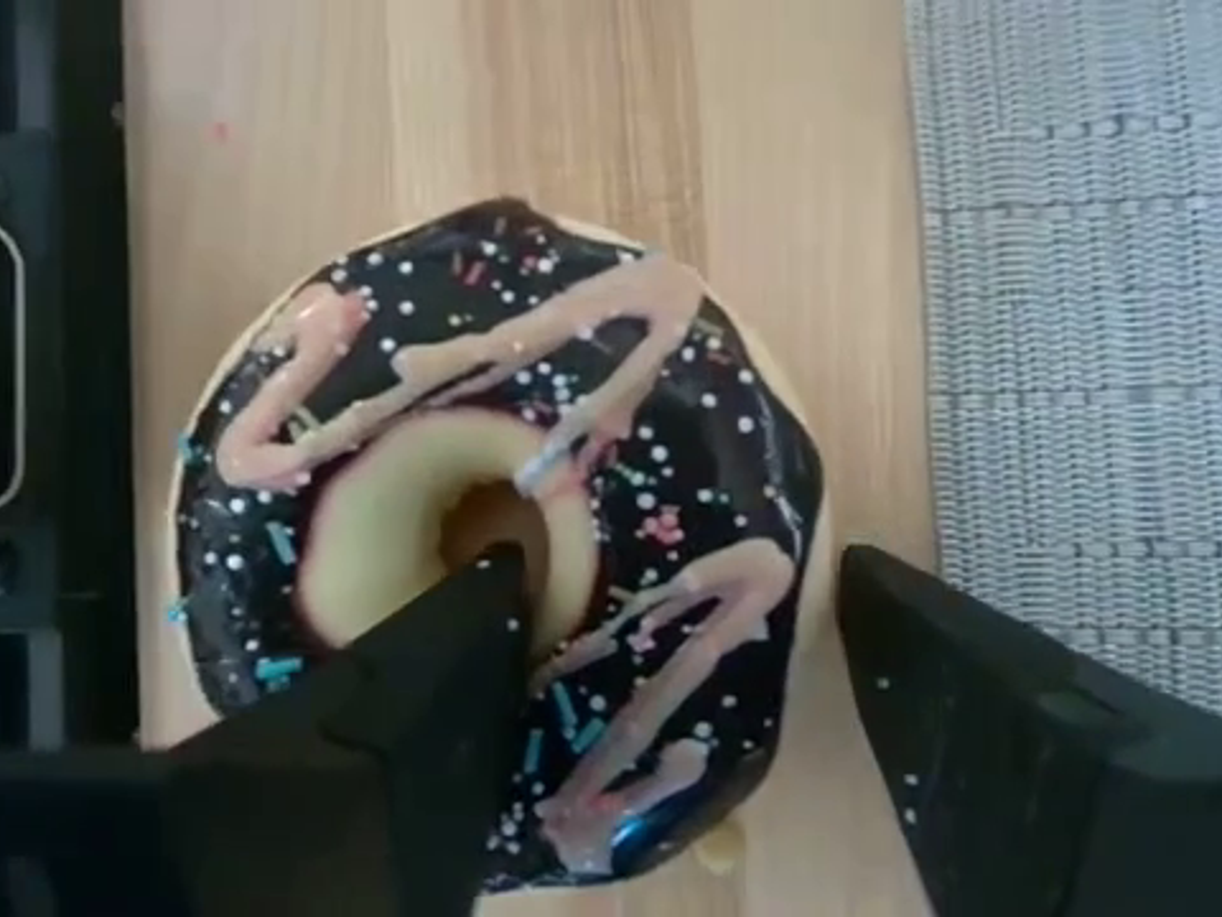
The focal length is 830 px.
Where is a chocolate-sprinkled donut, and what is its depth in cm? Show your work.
Position in the image: (642, 510)
Edges: (253, 331), (776, 745)
Size in pixels = √((776 − 253)² + (745 − 331)²) = 667 px
Actual size ≈ 8.2 cm
Distance from the camera = focal length × actual size / size in pixels = 830 × 8.2 / 667 = 10.2 cm
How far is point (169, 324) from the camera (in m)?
0.13
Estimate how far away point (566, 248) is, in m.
0.10
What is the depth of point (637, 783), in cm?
9.3
